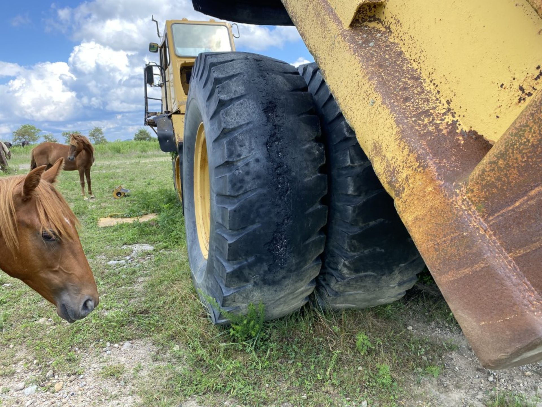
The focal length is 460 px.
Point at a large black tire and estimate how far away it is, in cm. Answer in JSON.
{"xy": [254, 184], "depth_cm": 314.3}
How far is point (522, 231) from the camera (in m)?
2.322
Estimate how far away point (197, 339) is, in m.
3.719
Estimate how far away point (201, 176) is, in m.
4.239
